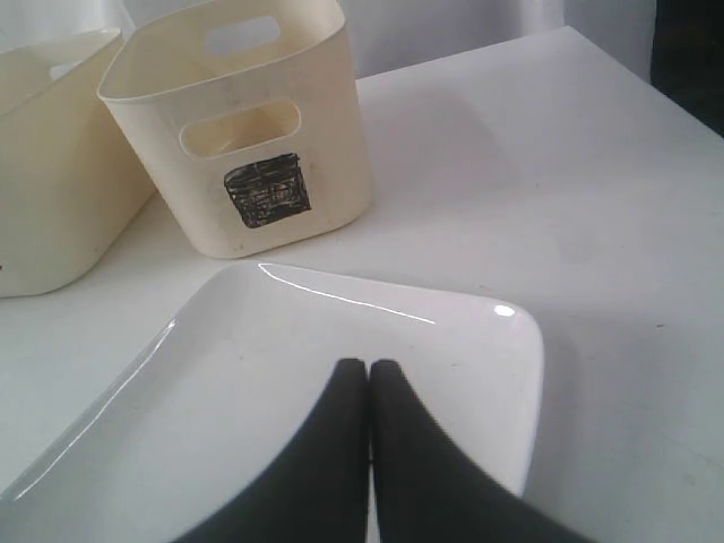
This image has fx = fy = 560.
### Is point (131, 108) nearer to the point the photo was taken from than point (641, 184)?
Yes.

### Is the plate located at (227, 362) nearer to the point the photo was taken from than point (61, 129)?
Yes.

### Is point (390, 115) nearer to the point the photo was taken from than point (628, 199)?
No.

